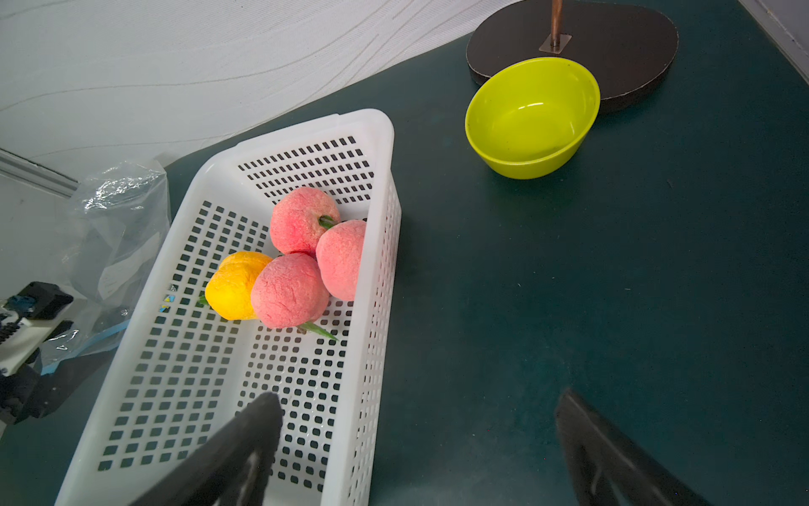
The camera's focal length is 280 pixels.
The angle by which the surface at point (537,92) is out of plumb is 25 degrees.
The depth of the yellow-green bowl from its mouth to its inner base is 4 centimeters.
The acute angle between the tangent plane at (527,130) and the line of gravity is 79 degrees.
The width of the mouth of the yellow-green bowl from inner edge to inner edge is 11 centimeters.
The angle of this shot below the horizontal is 57 degrees.
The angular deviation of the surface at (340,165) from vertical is 11 degrees.
